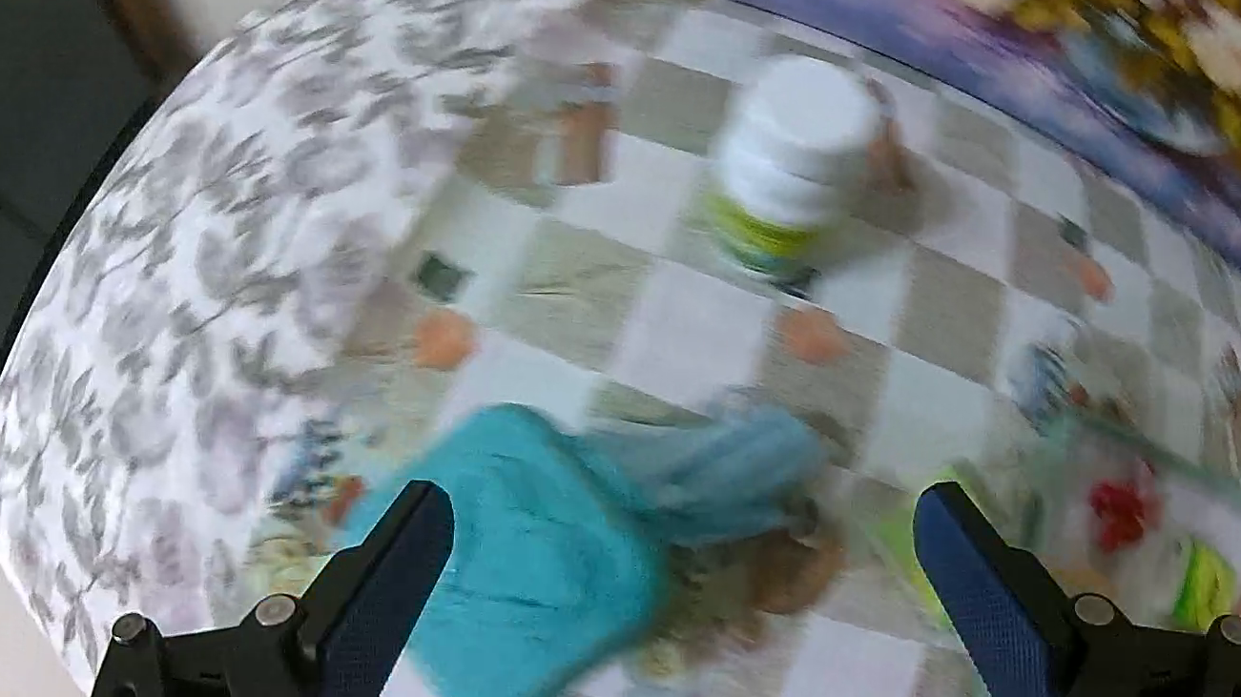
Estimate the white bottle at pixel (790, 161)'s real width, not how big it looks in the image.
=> ~0.059 m
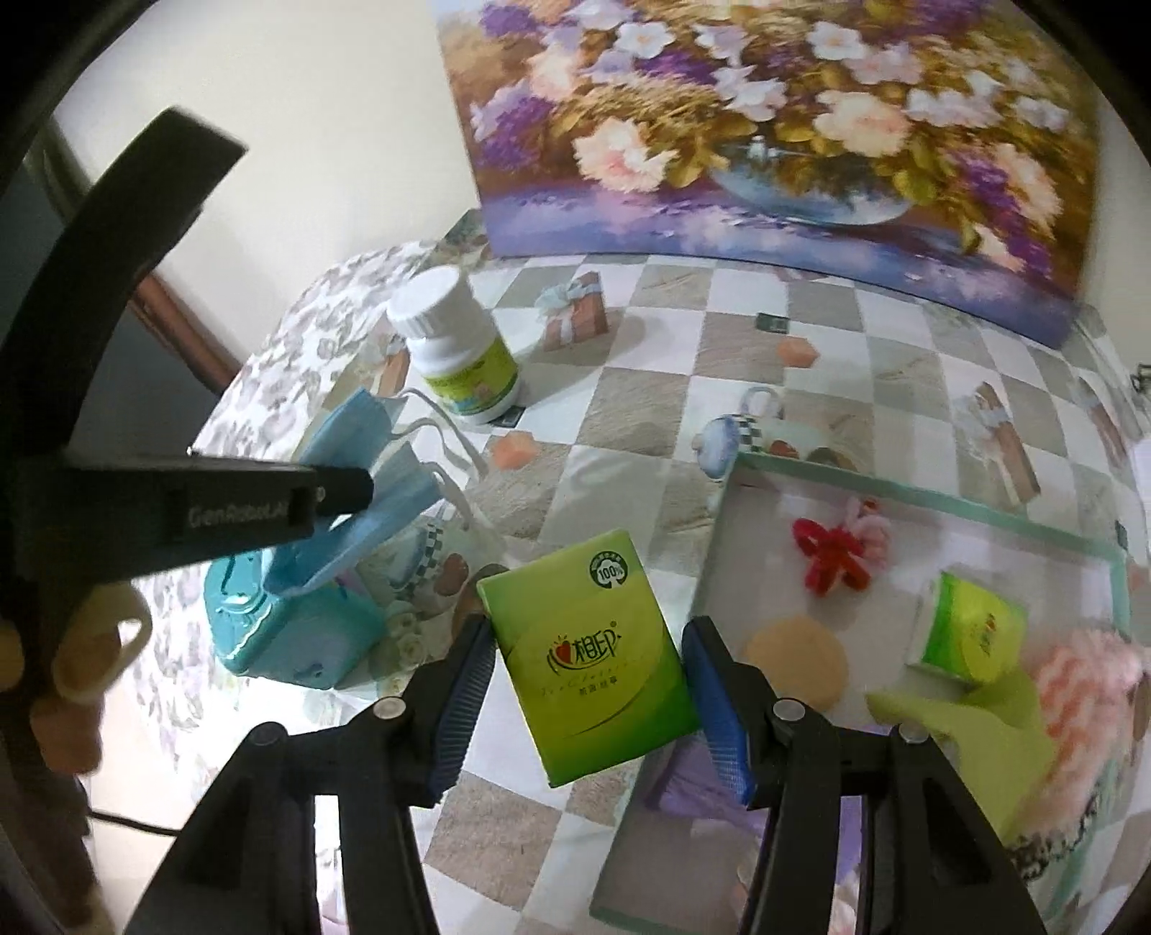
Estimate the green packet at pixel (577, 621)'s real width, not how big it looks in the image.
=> ~0.044 m
